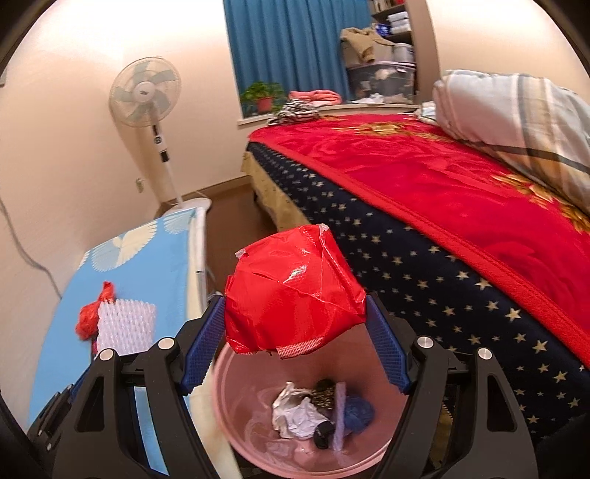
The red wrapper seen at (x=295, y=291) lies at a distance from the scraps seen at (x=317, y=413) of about 387 mm.
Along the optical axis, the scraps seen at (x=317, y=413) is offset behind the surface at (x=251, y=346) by 238 mm.
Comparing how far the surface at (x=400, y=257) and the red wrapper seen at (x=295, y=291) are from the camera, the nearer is the red wrapper seen at (x=295, y=291).
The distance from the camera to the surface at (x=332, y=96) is 1569 mm.
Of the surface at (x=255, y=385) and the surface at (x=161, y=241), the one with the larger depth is the surface at (x=161, y=241).
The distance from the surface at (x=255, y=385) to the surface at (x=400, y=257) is 294 mm.
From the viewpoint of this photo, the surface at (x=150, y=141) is 1248 mm away.
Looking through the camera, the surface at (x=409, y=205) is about 234 mm away.
